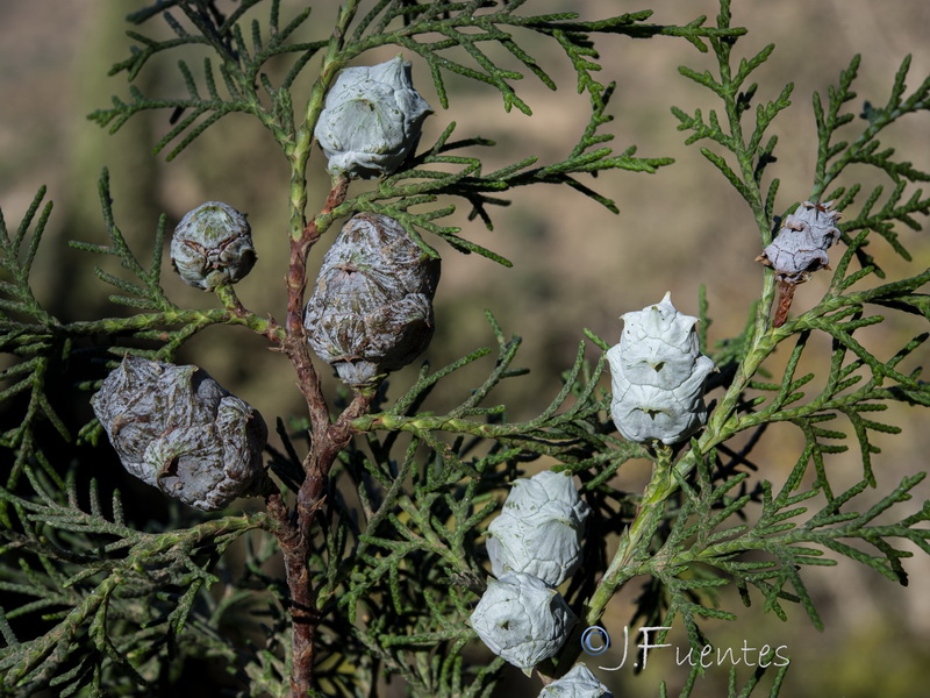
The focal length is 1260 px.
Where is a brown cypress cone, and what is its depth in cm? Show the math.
Position in the image: (181, 433)
Edges: (105, 379), (265, 486)
Span in pixels = √((265 − 105)² + (486 − 379)²) = 192 px
Real span ≈ 2.2 cm
Depth = focal length × real span ÷ span in pixels = 1260 × 2.2 ÷ 192 = 14.4 cm
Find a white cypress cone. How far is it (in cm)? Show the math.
Position in the image: (658, 376)
Edges: (658, 440), (666, 293)
Span in pixels = √((666 − 658)² + (440 − 293)²) = 147 px
Real span ≈ 1.7 cm
Depth = focal length × real span ÷ span in pixels = 1260 × 1.7 ÷ 147 = 14.6 cm
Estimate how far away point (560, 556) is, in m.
0.16
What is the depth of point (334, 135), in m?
0.15
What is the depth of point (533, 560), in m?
0.16
